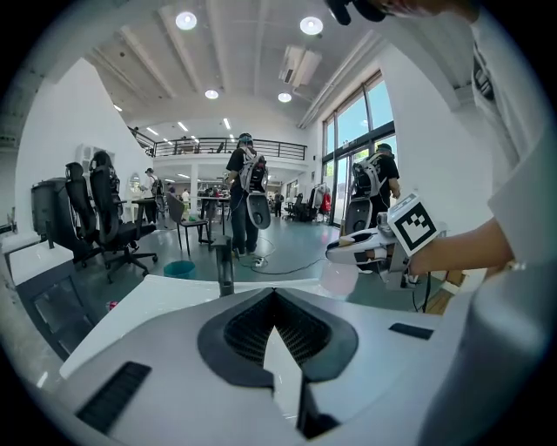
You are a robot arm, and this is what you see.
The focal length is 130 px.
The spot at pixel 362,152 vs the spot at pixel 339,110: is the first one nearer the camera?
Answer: Yes.
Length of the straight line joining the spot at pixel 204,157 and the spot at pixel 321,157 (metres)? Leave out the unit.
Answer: 4.87
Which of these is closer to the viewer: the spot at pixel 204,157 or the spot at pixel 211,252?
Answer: spot at pixel 211,252
